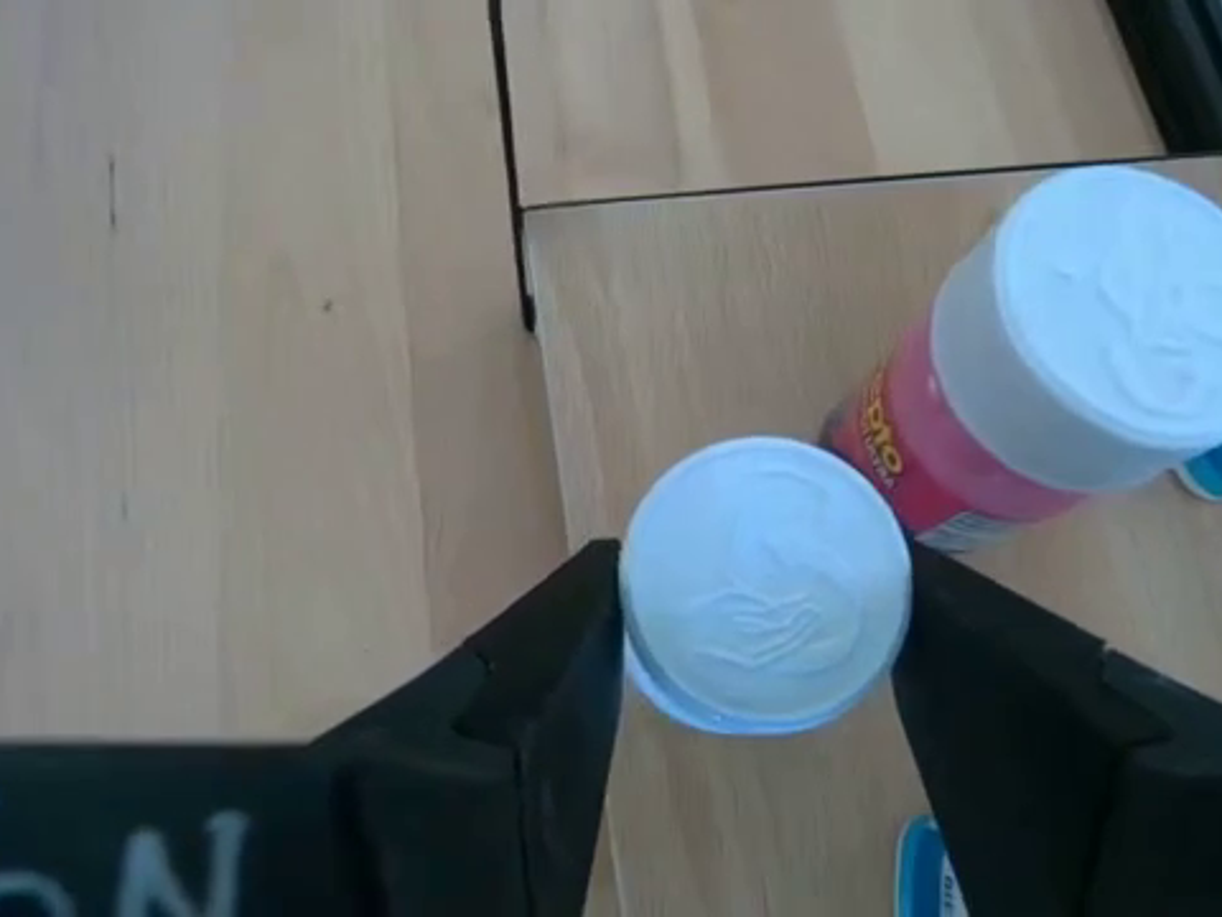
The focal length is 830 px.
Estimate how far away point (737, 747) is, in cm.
14.7
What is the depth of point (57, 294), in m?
0.205
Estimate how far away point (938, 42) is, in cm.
26.8
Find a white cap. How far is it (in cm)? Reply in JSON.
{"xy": [767, 564], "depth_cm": 9.6}
